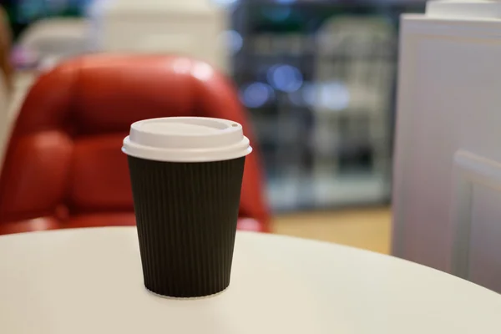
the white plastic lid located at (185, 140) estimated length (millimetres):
85
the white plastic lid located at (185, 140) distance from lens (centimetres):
68.1
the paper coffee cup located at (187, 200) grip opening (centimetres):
7.3
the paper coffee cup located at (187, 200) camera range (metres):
0.690
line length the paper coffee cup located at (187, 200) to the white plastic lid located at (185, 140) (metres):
0.042
